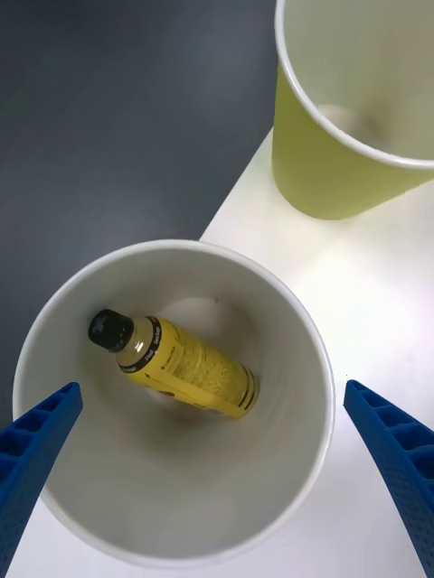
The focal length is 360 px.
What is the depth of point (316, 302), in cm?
45.3
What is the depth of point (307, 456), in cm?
23.3
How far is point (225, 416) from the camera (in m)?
0.42
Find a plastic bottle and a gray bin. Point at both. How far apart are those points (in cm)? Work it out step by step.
Plastic bottle: pixel (176, 361), depth ≈ 31.2 cm
Gray bin: pixel (171, 506), depth ≈ 27.2 cm
Gap across the image ≈ 10.4 cm
Depth gap = 31.2 - 27.2 = 4.0 cm
Total distance = √(gap across the image² + depth gap²) = √(10.4² + 4.0²) = 11.1 cm
